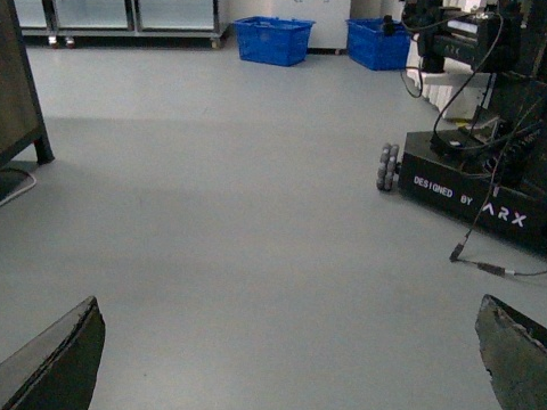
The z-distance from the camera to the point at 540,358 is 0.08 meters.
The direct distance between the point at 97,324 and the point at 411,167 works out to 1.35 meters.
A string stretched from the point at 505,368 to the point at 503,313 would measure 0.01 meters.
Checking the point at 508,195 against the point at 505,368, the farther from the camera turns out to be the point at 508,195.
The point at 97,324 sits 0.10 meters from the camera.
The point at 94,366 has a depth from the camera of 0.09 meters.
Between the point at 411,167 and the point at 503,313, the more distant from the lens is the point at 411,167.
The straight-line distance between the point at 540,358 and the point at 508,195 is 1.22 meters.
